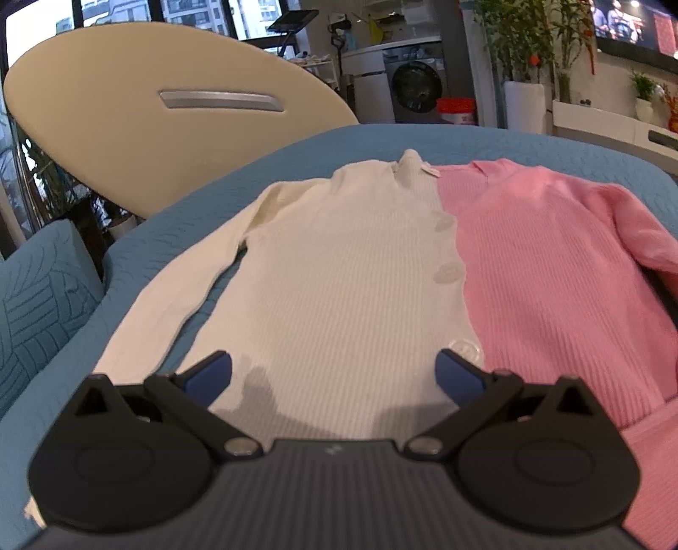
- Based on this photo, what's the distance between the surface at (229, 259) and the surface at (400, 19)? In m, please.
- ~3.354m
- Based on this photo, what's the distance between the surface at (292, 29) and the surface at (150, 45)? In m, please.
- ~0.464m
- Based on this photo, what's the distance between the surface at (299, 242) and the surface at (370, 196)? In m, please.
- ~0.109m
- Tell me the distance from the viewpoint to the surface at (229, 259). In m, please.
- ~0.296m
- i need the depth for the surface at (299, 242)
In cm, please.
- ~29.1cm
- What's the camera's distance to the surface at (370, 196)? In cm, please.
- ~34.6cm
